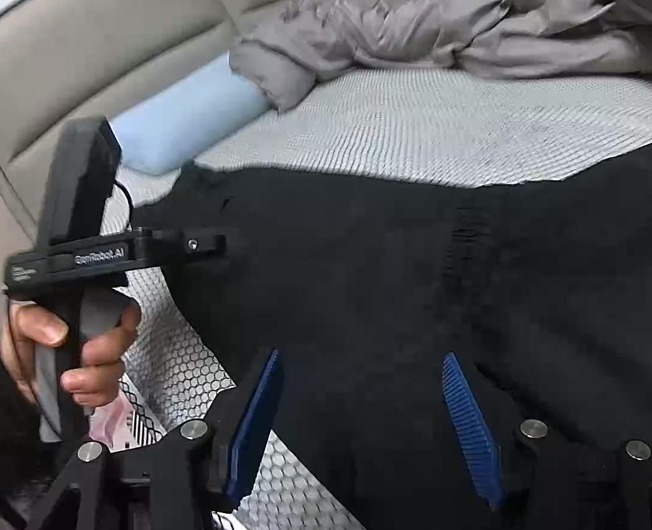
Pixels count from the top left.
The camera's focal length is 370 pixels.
A string stretched from the surface at x=167, y=151 to the surface at x=332, y=69 would measure 0.402 m.
The depth of the surface at x=85, y=295 is 0.191 m.
Of the pair the surface at x=164, y=449 and the surface at x=266, y=69, the one farther out is the surface at x=266, y=69.
